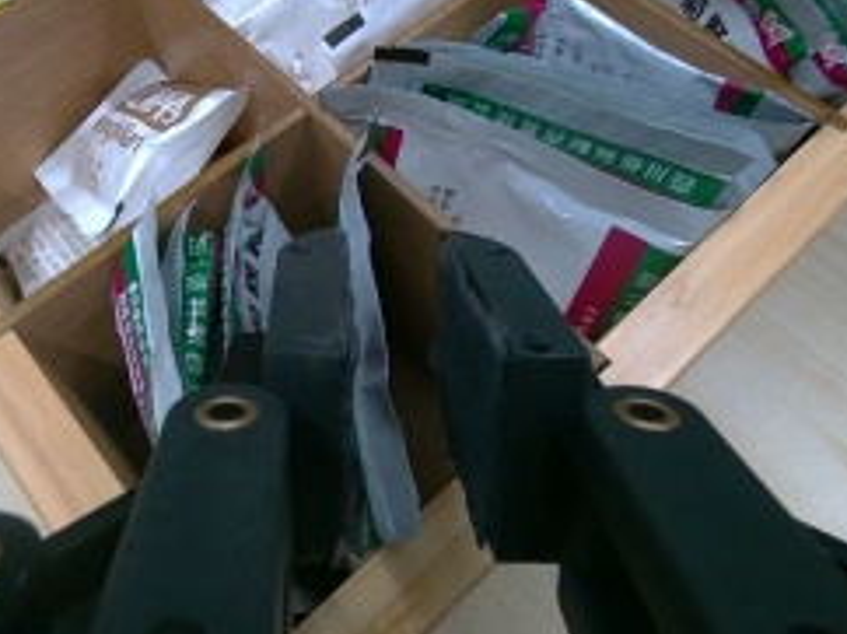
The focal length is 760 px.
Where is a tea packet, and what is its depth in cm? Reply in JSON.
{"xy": [558, 29], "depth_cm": 16.3}
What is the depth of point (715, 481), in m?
0.061
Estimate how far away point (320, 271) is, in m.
0.091
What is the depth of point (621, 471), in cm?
6.3
